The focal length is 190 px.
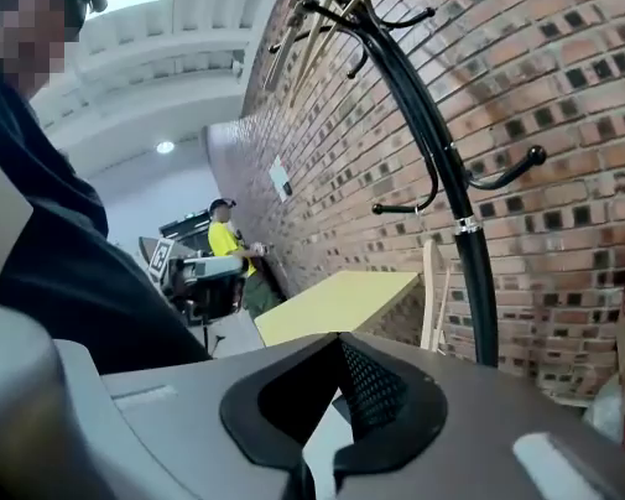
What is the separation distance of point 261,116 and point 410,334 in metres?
1.85

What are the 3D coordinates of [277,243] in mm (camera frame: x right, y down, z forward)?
(-419, -81, 2257)

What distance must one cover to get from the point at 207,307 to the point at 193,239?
6.37m

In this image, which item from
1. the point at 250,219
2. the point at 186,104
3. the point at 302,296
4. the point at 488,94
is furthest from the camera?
the point at 250,219

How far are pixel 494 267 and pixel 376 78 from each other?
739 millimetres

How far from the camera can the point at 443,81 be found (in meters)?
0.32

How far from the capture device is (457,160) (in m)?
0.20

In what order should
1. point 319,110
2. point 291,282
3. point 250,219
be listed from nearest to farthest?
point 319,110 < point 291,282 < point 250,219

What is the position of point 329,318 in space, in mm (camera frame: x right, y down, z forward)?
(60, 254, 667)

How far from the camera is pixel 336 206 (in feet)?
3.23

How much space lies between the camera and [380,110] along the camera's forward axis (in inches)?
20.66

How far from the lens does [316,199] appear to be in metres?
1.12

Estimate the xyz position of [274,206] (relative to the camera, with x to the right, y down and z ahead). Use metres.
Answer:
(-0.388, -0.435, 1.837)

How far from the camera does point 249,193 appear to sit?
2.56 metres

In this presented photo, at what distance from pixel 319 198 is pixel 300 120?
467 millimetres

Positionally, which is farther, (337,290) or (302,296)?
(302,296)

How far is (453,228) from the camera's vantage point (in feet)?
1.61

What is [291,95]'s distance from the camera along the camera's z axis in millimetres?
894

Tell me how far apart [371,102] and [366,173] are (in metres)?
0.28

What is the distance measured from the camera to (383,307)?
58.5 centimetres

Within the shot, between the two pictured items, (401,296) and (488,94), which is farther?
(401,296)

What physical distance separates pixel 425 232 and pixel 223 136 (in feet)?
11.30
